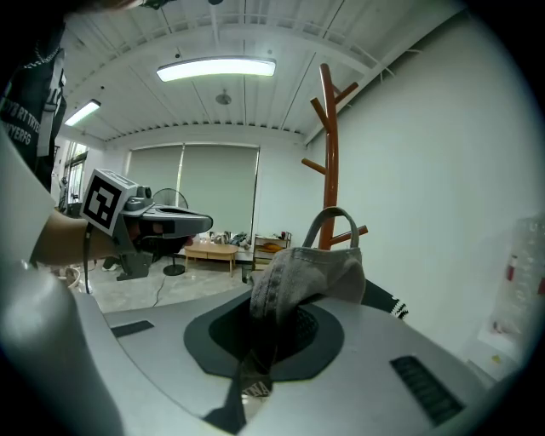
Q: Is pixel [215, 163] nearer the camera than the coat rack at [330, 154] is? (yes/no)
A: No
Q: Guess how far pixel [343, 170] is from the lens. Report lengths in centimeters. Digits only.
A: 149.3
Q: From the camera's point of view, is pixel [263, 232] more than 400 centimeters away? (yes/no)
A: No
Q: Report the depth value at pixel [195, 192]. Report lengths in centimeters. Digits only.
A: 248.7
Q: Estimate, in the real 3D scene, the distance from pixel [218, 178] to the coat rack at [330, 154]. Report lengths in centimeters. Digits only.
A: 268.0
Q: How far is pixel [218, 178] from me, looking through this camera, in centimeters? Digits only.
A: 253.3
